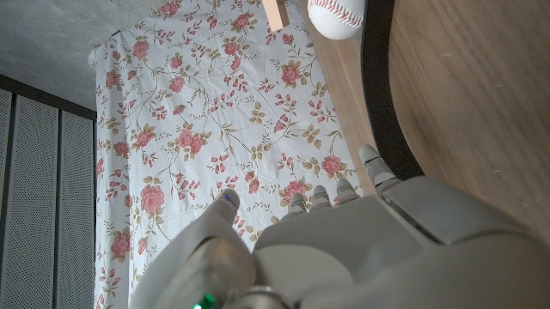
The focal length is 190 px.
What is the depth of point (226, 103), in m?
0.632
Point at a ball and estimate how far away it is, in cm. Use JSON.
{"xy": [338, 17], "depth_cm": 18.9}
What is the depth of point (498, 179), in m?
0.130
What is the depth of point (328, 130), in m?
0.531
